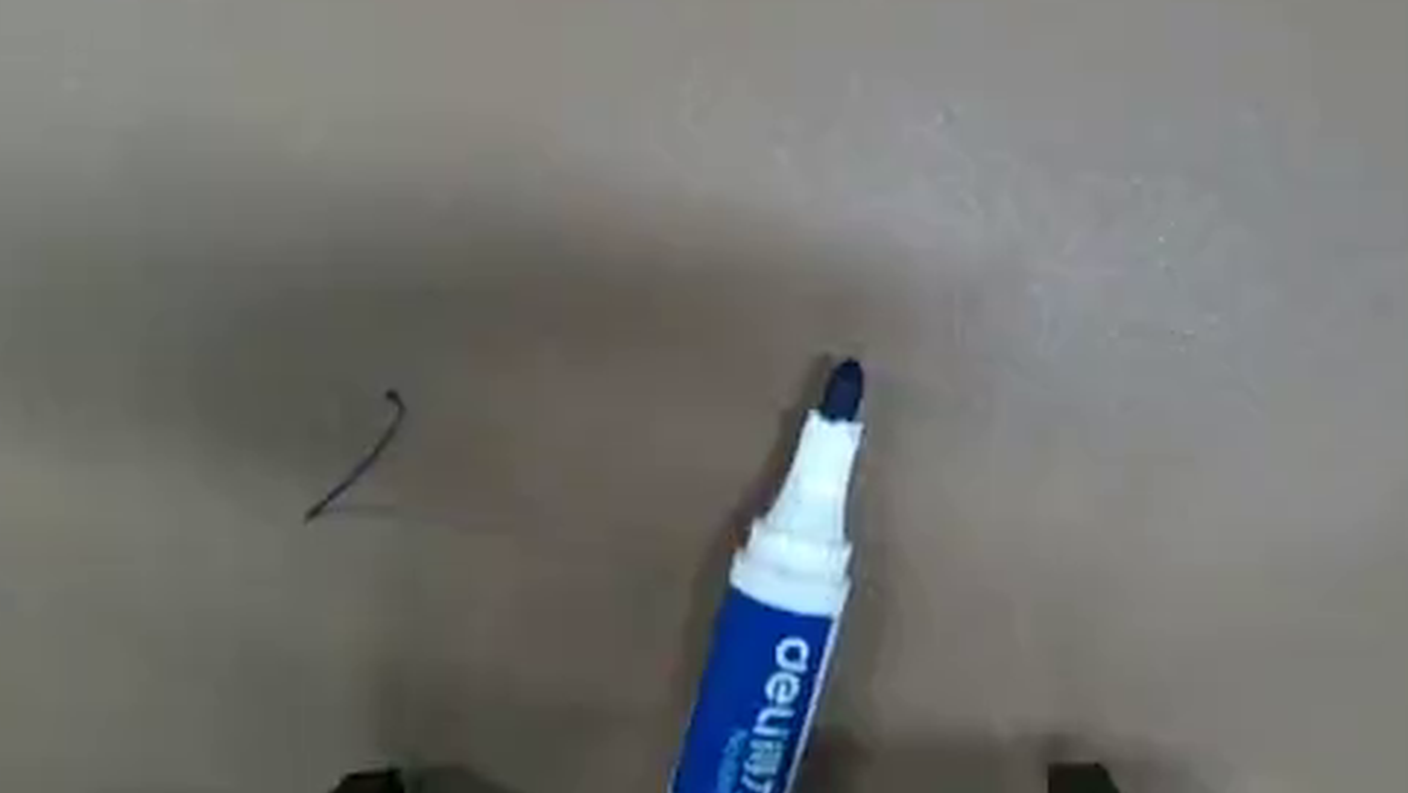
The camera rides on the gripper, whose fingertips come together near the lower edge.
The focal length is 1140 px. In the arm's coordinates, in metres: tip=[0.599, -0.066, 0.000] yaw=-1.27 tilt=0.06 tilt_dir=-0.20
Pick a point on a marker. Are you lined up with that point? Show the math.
Marker: pixel (753, 730)
Going straight down, the gripper lands at: (737, 779)
Error right in the picture: about 0.002 m
Error up in the picture: about 0.014 m
Picture right, in the arm's axes = (cos(yaw), sin(yaw)) = (cos(-1.27), sin(-1.27)) = (0.296, -0.955)
Picture up, in the arm's axes = (-sin(yaw), cos(yaw)) = (0.955, 0.296)
Move = error right * picture right + error up * picture up = 0.002 * (0.296, -0.955) + 0.014 * (0.955, 0.296) = (0.014, 0.002) m
New position = tip + move = (0.599, -0.066) + (0.014, 0.002) = (0.613, -0.064) m
Length of the move = sqrt(0.014^2 + 0.002^2) = 0.014 m
Lined up (within 0.02 m)? 0.014 < 0.02, so yes
